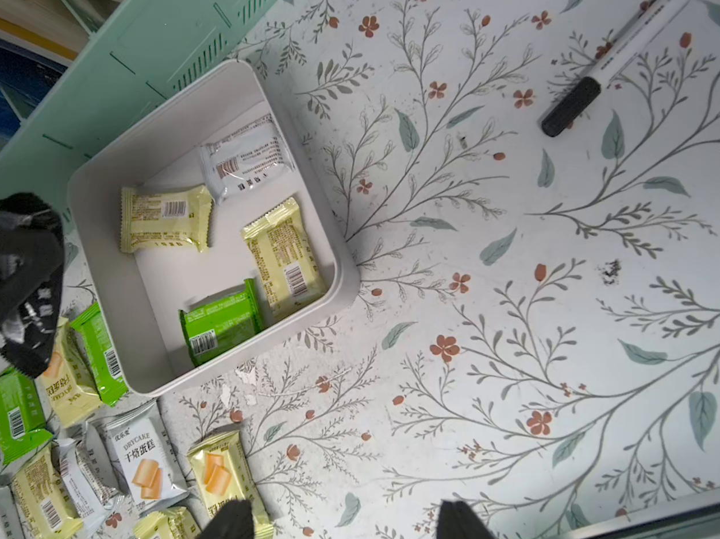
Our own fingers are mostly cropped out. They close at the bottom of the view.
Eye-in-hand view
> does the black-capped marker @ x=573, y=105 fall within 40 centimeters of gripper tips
yep
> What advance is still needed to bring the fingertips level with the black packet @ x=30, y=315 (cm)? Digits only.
10.2
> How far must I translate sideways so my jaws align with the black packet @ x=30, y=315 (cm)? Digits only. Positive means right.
-15.7
